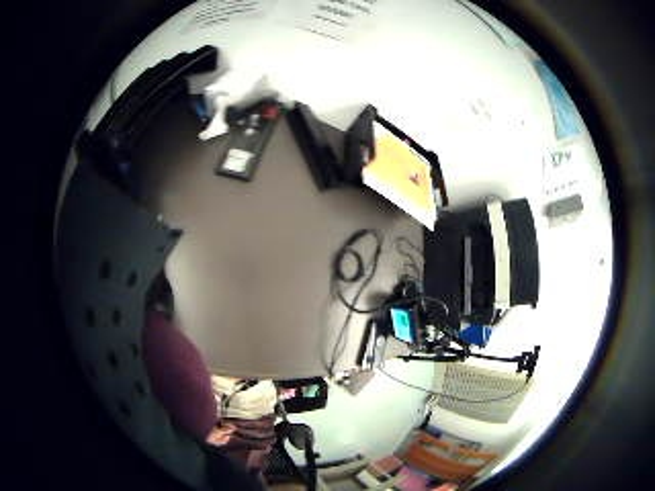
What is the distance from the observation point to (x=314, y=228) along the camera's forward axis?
0.37 m

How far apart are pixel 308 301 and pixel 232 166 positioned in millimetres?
348

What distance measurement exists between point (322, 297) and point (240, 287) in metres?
0.18

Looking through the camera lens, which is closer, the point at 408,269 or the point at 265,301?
the point at 265,301

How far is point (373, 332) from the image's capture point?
1.244ft

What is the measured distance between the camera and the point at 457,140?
38.9cm

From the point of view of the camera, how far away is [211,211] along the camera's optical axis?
10.54 inches

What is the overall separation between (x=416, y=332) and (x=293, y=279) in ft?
1.14

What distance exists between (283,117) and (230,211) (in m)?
0.34

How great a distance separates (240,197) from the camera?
0.30 m

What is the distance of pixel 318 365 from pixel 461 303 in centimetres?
72.5

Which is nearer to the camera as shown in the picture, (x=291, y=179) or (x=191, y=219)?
(x=191, y=219)

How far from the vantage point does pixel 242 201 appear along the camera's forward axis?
304mm

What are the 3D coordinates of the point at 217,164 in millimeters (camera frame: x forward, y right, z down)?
(279, -261, -164)

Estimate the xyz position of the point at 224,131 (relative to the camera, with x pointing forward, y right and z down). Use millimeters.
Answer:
(291, -277, -268)

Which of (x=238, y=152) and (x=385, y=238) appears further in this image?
(x=385, y=238)

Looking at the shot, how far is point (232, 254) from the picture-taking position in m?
0.28

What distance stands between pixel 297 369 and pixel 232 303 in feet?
0.70

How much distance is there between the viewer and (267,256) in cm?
31.1

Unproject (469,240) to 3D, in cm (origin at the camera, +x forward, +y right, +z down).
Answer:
(65.8, 74.2, 2.0)

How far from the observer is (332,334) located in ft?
1.11
